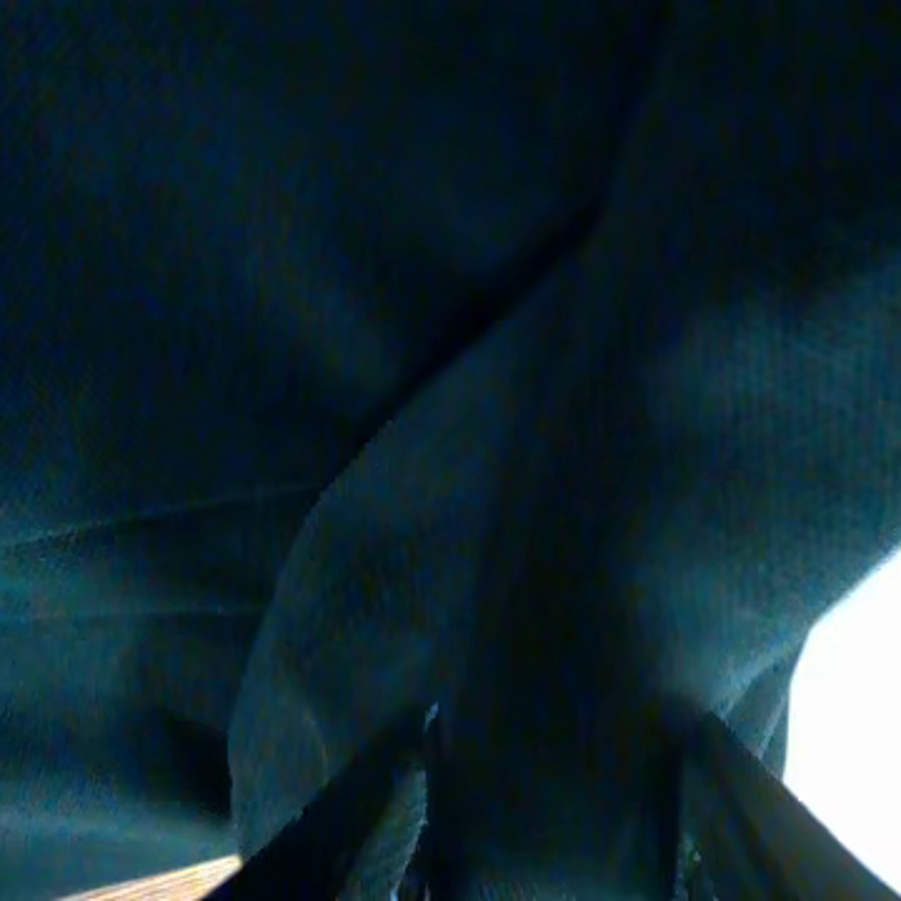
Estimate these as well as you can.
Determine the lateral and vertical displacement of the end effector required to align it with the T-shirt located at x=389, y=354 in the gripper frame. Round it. Go 3 centimetres left and 3 centimetres up.
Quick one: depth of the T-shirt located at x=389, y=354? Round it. It's 13 centimetres away.
